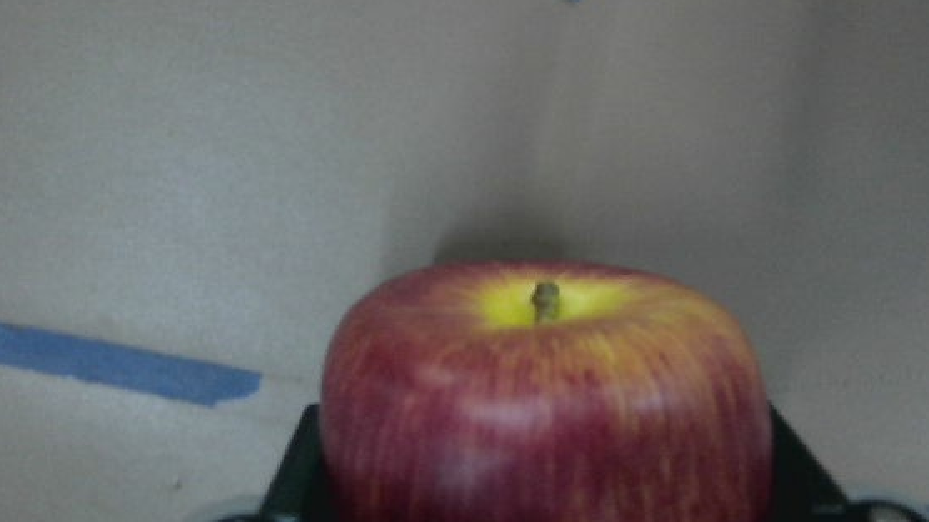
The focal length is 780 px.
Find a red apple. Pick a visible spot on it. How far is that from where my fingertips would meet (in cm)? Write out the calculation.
Where the fingertips would meet: pixel (532, 431), depth ≈ 16.0 cm
Red apple: pixel (546, 421), depth ≈ 10.0 cm
Ahead = object depth - fingertip depth = 10.0 - 16.0 = -6.0 cm
Right of the fingertips ≈ -0.3 cm
Down from the fingertips ≈ -2.3 cm
Distance = √(ahead² + right² + down²) = √((-6.0)² + (-0.3)² + (-2.3)²) = 6.4 cm
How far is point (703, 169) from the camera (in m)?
0.171
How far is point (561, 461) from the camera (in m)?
0.098
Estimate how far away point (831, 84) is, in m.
0.170
